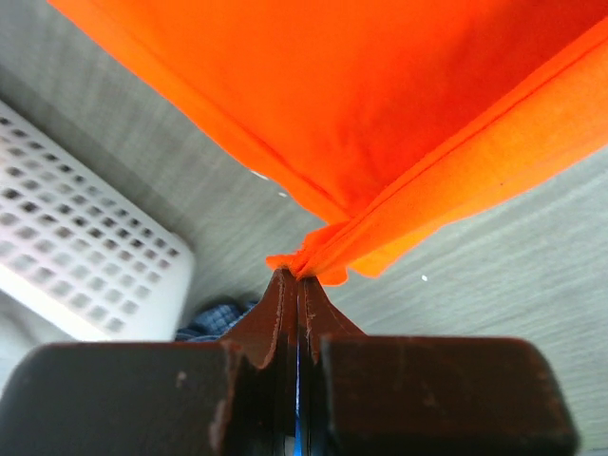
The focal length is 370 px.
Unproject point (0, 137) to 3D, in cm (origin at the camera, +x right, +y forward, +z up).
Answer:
(-17.5, 21.2, 5.3)

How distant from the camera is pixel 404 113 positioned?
0.17 m

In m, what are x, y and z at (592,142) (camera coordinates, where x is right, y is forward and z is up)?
(0.119, 0.153, 0.037)

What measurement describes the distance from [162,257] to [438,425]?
23.7 cm

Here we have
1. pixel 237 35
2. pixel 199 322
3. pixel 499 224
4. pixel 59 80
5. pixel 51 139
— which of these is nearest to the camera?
pixel 237 35

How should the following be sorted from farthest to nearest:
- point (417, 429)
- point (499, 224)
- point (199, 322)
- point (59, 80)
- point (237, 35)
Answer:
1. point (199, 322)
2. point (59, 80)
3. point (499, 224)
4. point (237, 35)
5. point (417, 429)

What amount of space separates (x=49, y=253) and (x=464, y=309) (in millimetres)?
242

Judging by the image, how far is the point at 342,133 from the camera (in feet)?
0.61

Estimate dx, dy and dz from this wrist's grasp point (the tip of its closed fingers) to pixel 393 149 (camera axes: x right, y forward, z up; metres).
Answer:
(0.047, 0.034, 0.058)

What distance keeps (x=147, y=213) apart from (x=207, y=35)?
140mm

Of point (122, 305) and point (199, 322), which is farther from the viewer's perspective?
point (199, 322)

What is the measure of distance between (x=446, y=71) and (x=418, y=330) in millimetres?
177

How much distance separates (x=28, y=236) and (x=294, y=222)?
0.14 meters

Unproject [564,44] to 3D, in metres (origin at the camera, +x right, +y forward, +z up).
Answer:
(0.097, 0.138, 0.069)

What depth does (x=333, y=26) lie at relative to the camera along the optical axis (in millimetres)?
157

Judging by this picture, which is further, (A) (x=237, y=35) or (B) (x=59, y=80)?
(B) (x=59, y=80)

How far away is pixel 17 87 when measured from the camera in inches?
9.11

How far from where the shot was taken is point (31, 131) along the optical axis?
23.1 centimetres

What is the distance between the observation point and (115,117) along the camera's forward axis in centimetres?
22.4

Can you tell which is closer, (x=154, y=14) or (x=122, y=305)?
(x=154, y=14)

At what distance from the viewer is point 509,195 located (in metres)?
0.18

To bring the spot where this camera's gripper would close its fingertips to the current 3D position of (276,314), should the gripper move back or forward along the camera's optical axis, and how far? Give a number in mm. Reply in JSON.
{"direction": "back", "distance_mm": 56}

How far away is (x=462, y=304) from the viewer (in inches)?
9.35

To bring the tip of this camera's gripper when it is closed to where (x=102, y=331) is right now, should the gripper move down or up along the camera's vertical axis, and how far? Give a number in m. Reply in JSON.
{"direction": "down", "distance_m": 0.031}

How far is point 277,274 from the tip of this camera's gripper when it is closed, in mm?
17

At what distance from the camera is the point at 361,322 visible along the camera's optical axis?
0.28 m

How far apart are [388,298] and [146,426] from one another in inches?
9.32
